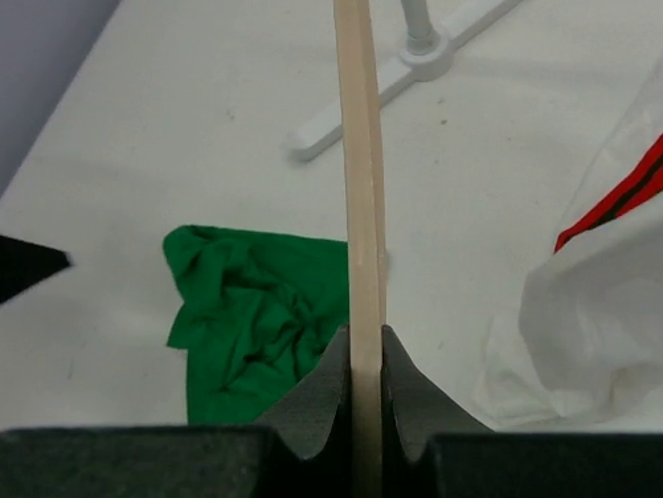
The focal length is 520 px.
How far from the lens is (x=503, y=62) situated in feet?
1.771

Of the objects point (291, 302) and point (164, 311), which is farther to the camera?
point (164, 311)

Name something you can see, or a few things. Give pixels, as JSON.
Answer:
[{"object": "hanger", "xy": [356, 133]}]

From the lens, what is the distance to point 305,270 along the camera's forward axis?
0.514m

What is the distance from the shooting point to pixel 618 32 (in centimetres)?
50.5

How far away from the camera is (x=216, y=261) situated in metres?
0.486

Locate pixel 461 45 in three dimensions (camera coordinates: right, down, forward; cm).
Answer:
(14.2, -22.3, 56.4)

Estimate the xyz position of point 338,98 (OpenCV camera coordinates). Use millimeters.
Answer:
(8, -171, 599)

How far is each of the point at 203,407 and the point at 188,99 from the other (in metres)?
0.396

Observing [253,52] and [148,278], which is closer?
[148,278]

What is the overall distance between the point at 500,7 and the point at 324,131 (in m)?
0.234

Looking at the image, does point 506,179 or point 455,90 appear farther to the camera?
point 455,90

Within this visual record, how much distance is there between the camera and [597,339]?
8.87 inches

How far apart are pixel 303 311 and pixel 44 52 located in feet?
2.019

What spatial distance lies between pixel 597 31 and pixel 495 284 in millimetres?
292

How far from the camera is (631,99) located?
472 millimetres

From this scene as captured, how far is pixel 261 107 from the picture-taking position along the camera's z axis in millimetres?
636

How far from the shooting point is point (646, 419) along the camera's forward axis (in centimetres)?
36.8
